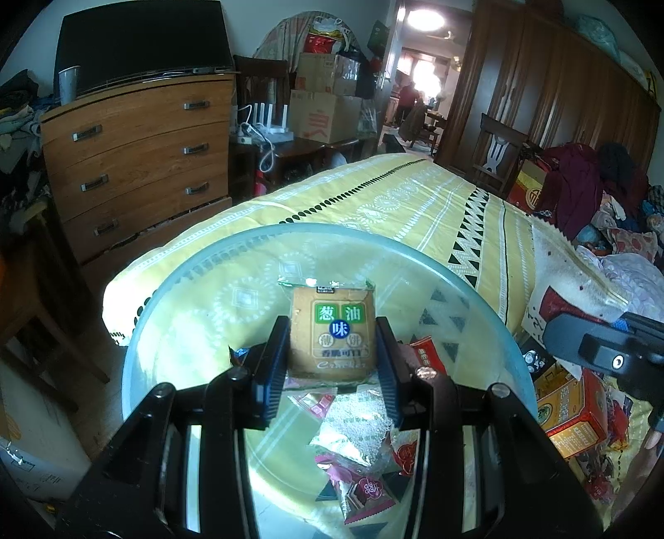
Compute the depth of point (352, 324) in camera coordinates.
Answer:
10.3 centimeters
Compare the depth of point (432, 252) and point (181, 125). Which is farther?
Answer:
point (181, 125)
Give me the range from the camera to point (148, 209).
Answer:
77.0 centimeters
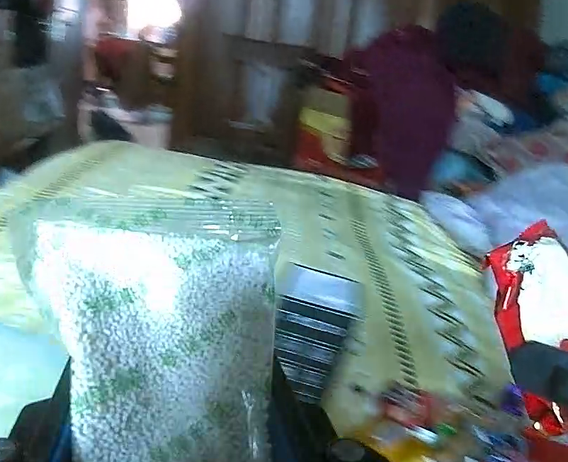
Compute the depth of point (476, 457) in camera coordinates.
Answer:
40.4 centimeters
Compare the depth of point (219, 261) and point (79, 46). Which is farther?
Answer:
point (79, 46)
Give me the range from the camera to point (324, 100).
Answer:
174.9 centimeters
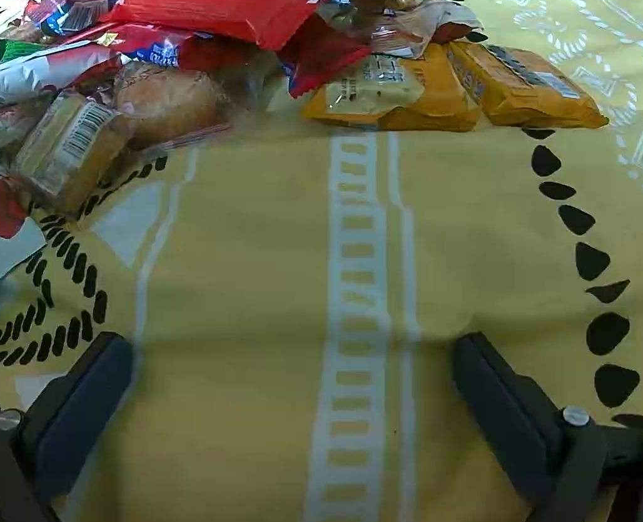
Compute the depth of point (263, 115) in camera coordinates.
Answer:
15.8 centimeters
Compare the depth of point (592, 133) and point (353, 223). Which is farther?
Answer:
point (592, 133)
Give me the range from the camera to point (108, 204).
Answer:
12.8 centimeters
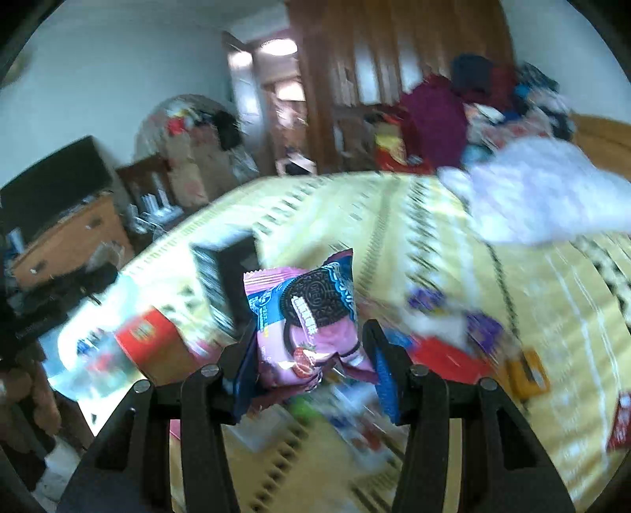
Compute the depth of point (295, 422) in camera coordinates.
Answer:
27.8 centimeters
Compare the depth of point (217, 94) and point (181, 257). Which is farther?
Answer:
point (217, 94)
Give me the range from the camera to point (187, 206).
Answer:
165.2 centimeters
